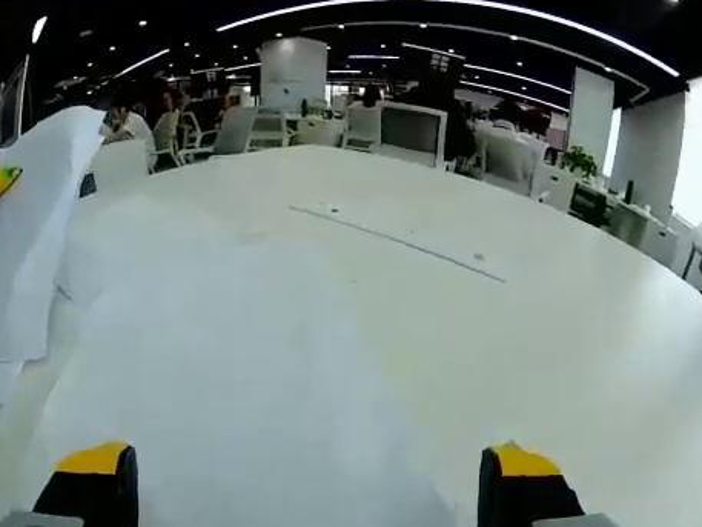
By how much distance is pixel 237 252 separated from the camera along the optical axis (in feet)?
1.01

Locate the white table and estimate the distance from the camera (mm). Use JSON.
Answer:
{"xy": [538, 303], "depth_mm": 285}

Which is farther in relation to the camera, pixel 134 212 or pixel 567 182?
pixel 567 182

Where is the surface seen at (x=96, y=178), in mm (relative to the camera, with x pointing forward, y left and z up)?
(1520, 1554, 603)

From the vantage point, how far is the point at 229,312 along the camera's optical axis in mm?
223

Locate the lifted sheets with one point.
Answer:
(23, 265)

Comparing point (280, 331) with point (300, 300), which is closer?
point (280, 331)

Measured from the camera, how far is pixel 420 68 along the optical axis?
8.122ft

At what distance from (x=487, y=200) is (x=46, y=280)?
0.72 metres

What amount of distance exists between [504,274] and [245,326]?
0.27m

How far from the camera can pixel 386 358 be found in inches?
7.80

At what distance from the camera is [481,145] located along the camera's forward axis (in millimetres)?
2075

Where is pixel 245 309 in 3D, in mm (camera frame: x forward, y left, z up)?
(228, 78, -33)

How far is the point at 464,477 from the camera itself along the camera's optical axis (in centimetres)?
12.6

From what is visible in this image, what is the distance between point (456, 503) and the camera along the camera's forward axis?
0.372 ft

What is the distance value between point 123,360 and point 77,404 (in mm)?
46

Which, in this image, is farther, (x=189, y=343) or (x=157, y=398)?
(x=189, y=343)

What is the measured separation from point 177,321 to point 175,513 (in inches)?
5.56

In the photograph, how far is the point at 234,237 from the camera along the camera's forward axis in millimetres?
342
